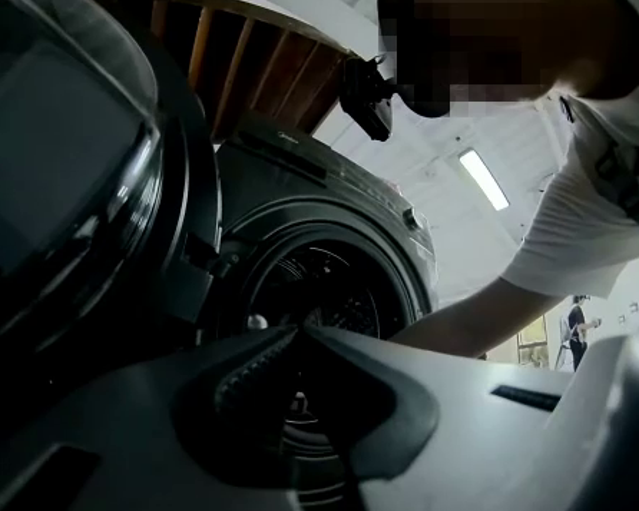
Input: Less than 2.1 feet from the camera: is that where point (268, 265) is?
Output: Yes.
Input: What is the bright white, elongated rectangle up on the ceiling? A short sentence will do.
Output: It is a ceiling light that is switched on.
Input: In this image, which is closer: point (483, 136) or point (401, 225)?
Output: point (401, 225)
Input: I need to know: is point (486, 211) nearer the camera than the strip lamp @ (483, 178) is?
Output: No.
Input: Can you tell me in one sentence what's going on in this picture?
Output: A person in a white short-sleeved top is reaching toward a dark front-loading washing machine, seen past a gripper's dark jaws, with another person standing in the background.
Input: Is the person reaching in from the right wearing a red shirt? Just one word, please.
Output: No
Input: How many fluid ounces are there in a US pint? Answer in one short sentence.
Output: A US pint contains 16 US fluid ounces.
Input: Taking point (204, 221) as the reference, how far behind it is point (419, 123) in depth (feet)? A rough figure will do. Leave out the unit.
Output: 6
